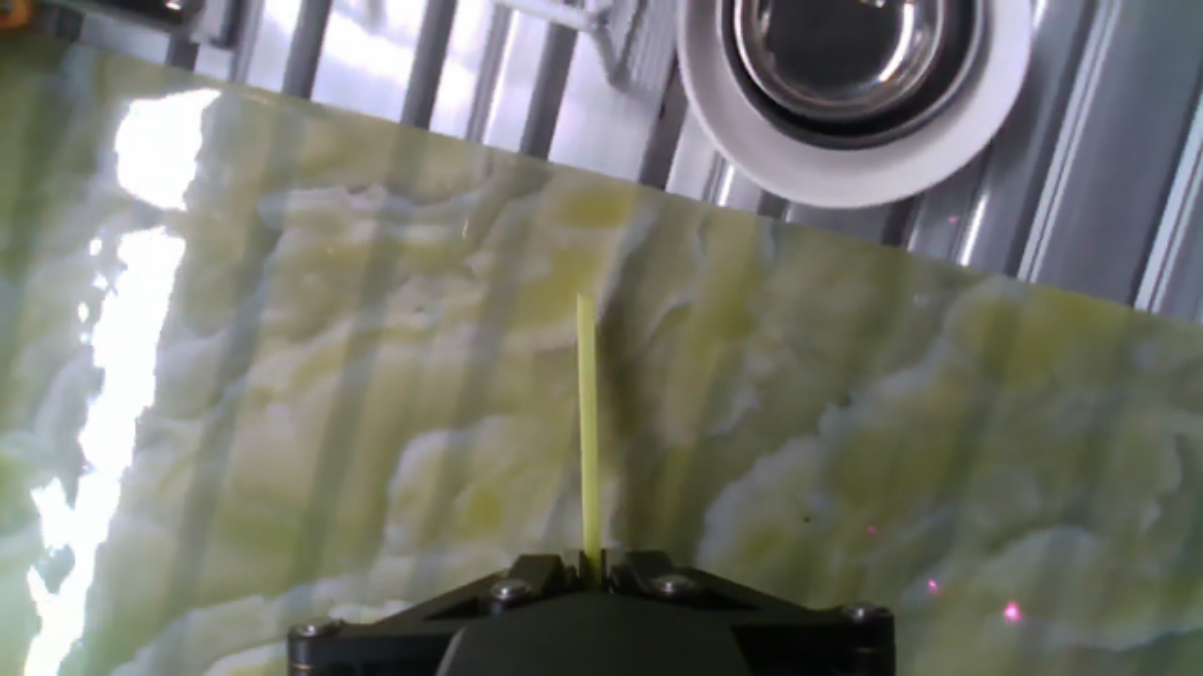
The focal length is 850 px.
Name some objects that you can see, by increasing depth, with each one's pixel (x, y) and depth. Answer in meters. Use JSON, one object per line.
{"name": "white bowl", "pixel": [788, 168], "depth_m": 0.250}
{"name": "stainless steel bowl", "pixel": [822, 61], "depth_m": 0.255}
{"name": "metal dish rack", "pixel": [1091, 184], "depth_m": 0.264}

